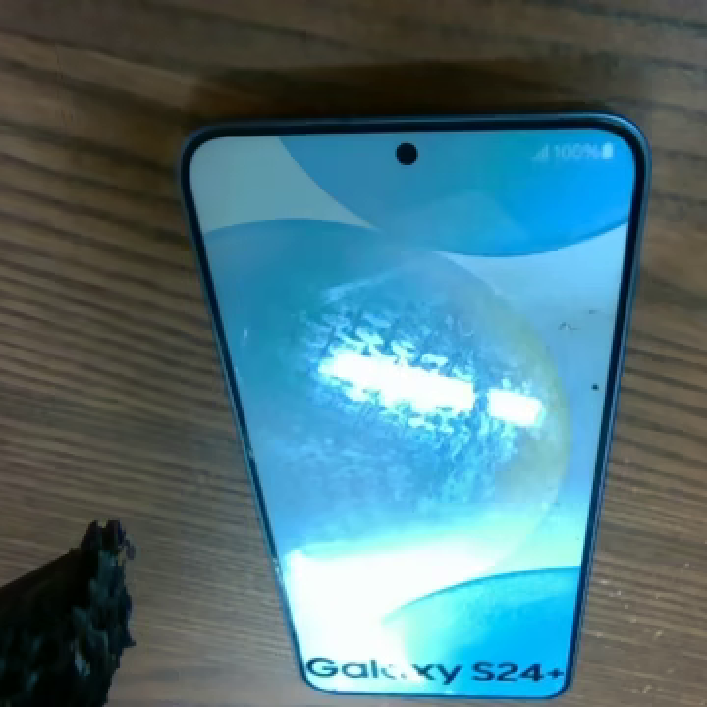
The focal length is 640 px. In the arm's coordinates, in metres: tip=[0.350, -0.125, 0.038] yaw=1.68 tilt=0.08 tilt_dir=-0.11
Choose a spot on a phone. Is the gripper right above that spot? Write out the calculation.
Phone: pixel (417, 242)
Spot straight below the gripper: (432, 432)
Gap right in the image: about -0.003 m
Gap up in the image: about 0.040 m
Image right, in the arm's axes = (cos(yaw), sin(yaw)) = (cos(1.68), sin(1.68)) = (-0.109, 0.994)
Image up, in the arm's axes = (-sin(yaw), cos(yaw)) = (-0.994, -0.109)
Move = gap right * image right + gap up * image up = -0.003 * (-0.109, 0.994) + 0.040 * (-0.994, -0.109) = (-0.039, -0.007) m
New position = tip + move = (0.350, -0.125) + (-0.039, -0.007) = (0.311, -0.132) m
Length of the move = sqrt((-0.039)^2 + (-0.007)^2) = 0.040 m
Lined up (within 0.02 m)? 0.040 >= 0.02, so no
